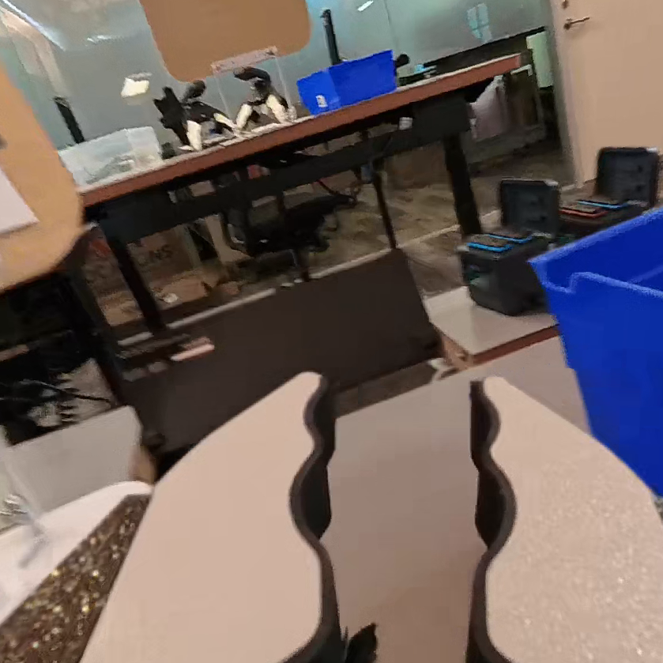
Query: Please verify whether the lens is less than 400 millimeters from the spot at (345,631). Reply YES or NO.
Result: YES
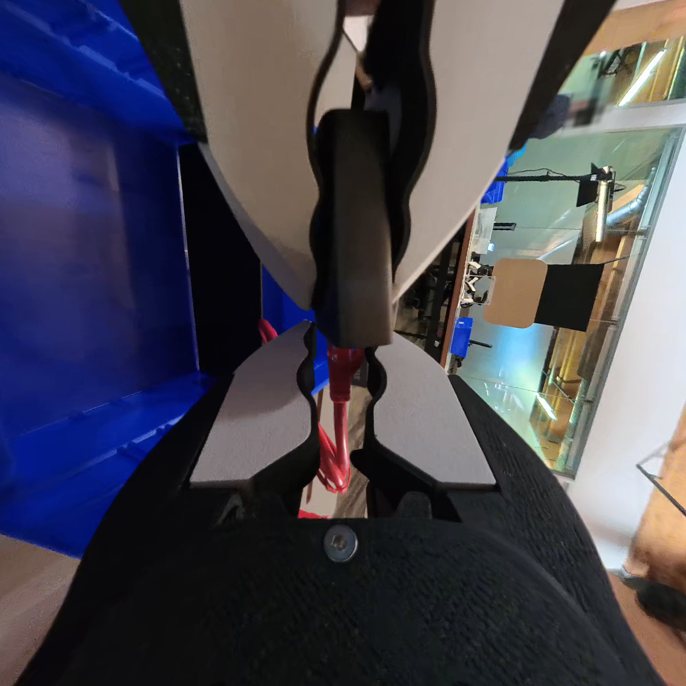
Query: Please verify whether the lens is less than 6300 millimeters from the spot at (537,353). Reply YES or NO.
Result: YES
